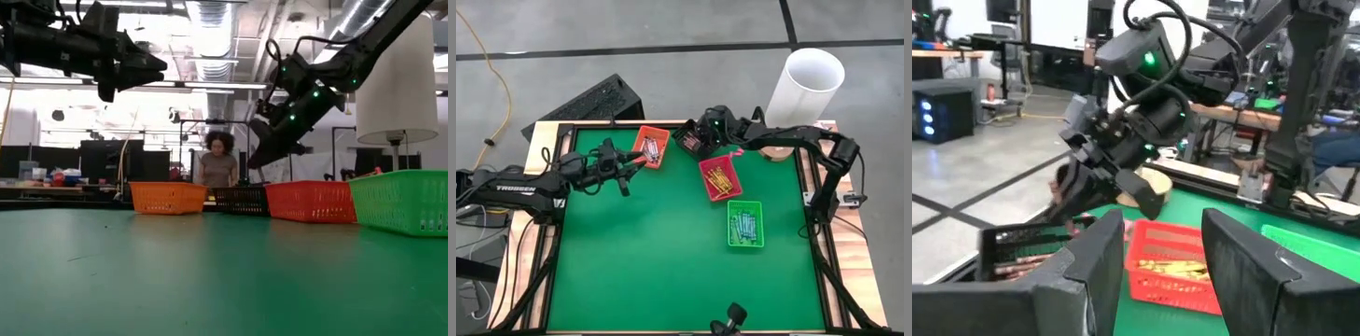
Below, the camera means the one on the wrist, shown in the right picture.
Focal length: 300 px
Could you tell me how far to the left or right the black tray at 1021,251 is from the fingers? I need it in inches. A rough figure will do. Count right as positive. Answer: -6
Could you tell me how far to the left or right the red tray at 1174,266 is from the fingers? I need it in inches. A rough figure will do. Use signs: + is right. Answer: 2
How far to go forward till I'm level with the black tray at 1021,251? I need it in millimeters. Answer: 241
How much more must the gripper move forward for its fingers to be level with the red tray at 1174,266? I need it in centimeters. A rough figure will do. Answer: 26
